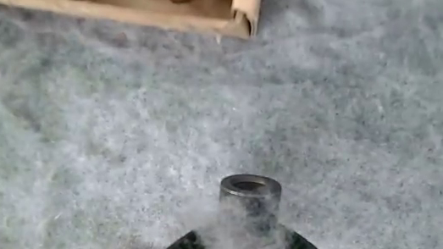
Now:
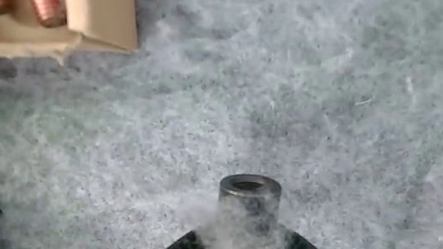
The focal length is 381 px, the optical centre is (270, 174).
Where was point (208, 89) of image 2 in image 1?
[319, 86]
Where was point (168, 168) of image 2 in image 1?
[265, 159]
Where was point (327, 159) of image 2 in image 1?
[424, 170]
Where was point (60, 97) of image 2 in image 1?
[170, 74]
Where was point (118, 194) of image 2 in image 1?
[210, 177]
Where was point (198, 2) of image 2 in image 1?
out of view
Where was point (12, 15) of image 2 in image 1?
out of view
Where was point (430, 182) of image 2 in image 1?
out of view
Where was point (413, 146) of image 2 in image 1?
out of view
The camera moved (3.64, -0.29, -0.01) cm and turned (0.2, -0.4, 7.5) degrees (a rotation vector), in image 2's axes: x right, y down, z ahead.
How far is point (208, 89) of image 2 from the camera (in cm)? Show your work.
Same point in image 1: (319, 86)
Lens distortion: small
Corrected for the turn = (319, 86) rotated by (-0.2, 0.4, -7.5) degrees = (310, 82)
Shift in x = 310 - 208 = 102 px
Pixels from centre = 310 - 270 = 40 px
Depth = (focal length * move right - pixels from centre * move ahead) / shift = (381 * 3.64 - 40 * (-0.01)) / 102 = (1386.84 - (-0.4)) / 102 = 1387.24 / 102 = 13.6 cm
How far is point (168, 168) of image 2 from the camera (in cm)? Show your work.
Same point in image 1: (265, 159)
Lens distortion: small
Corrected for the turn = (265, 159) rotated by (-0.2, 0.4, -7.5) degrees = (266, 161)
Shift in x = 266 - 168 = 98 px
Pixels from centre = 266 - 270 = -4 px
Depth = (focal length * move right - pixels from centre * move ahead) / shift = (381 * 3.64 - (-4) * (-0.01)) / 98 = (1386.84 - 0.04) / 98 = 1386.8 / 98 = 14.2 cm
